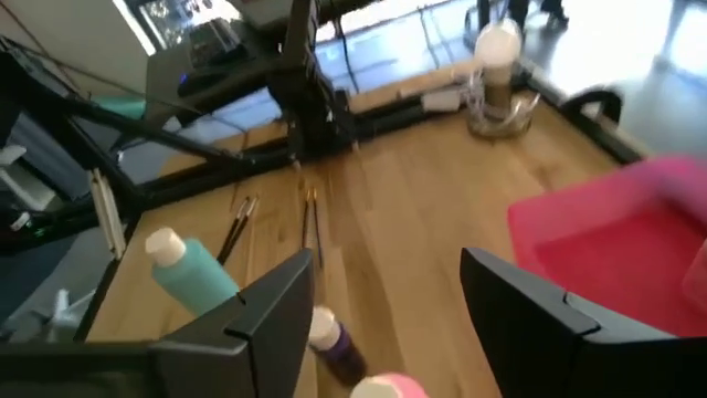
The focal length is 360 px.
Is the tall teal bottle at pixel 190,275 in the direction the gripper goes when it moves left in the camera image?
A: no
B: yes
B
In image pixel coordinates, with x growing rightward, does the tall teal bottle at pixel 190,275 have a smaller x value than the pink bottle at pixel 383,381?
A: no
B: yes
B
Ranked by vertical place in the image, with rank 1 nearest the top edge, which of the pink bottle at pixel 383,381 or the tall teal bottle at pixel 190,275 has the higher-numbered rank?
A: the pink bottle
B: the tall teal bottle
A
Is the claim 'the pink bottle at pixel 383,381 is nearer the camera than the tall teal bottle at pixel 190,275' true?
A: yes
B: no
A
